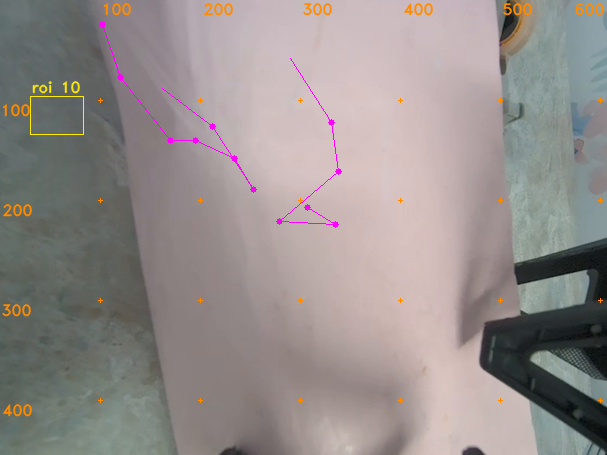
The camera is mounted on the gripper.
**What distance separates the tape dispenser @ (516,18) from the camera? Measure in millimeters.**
255 millimeters.

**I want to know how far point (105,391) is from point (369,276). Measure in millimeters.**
102 millimeters.

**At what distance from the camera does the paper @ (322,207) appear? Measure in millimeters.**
82 millimeters.

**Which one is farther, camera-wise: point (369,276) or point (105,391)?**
Point (105,391).

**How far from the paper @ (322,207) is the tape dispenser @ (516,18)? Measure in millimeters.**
267 millimeters.

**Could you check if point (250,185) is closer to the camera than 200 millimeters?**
Yes.

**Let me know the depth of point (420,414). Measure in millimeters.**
109 millimeters.

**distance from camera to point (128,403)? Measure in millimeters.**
136 millimeters.

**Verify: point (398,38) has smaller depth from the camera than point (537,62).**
Yes.

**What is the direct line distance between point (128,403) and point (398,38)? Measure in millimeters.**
142 millimeters.

